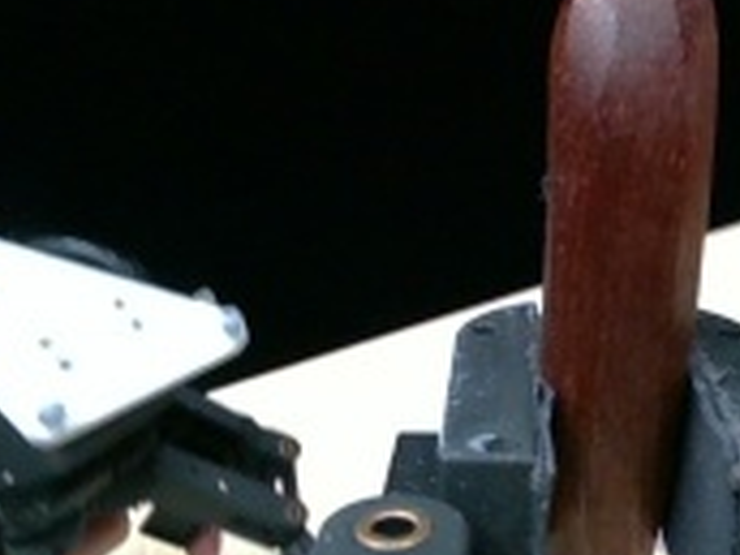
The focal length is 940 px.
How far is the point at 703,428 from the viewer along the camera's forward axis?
0.076m

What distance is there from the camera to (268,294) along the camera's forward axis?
118.3 cm

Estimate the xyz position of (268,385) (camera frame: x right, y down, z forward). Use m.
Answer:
(-0.052, 0.058, 0.512)

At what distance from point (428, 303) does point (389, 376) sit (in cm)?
75.1

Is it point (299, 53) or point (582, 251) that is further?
point (299, 53)

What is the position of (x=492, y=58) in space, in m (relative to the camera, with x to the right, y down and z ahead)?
(0.148, -0.259, 1.104)

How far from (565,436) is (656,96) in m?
0.031

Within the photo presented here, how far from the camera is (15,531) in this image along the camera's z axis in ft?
0.828

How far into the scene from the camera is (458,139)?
1144 millimetres

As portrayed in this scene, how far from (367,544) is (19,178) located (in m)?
1.052

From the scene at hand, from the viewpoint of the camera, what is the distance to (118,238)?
43.49 inches

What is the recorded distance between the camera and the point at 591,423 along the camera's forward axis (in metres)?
0.081

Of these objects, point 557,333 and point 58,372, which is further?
point 58,372

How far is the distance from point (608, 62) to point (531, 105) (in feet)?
3.621

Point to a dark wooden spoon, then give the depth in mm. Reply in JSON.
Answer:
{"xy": [625, 329], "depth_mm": 77}

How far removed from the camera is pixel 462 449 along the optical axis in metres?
0.073

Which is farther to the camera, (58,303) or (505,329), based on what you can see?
(58,303)

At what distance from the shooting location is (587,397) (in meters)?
0.080
